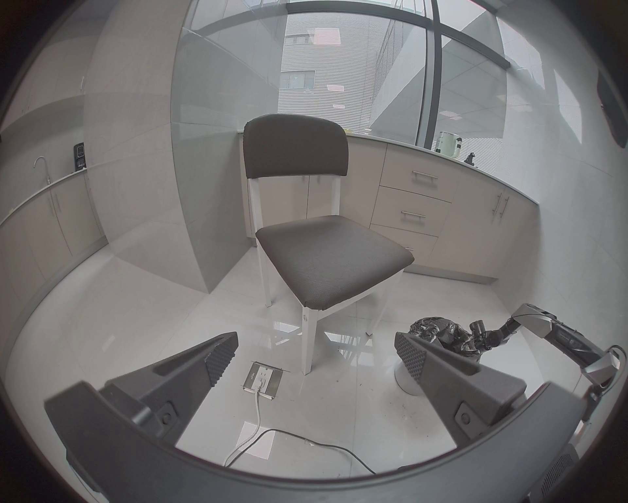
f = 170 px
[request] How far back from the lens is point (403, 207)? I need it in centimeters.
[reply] roughly 85.8 cm
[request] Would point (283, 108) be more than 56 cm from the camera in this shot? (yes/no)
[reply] yes
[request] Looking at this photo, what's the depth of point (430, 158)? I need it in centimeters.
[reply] roughly 69.0 cm
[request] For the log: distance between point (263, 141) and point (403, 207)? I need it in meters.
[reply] roughly 0.779 m
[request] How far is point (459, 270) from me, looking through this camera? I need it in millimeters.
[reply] roughly 983 mm
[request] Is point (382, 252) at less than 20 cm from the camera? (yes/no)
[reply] no
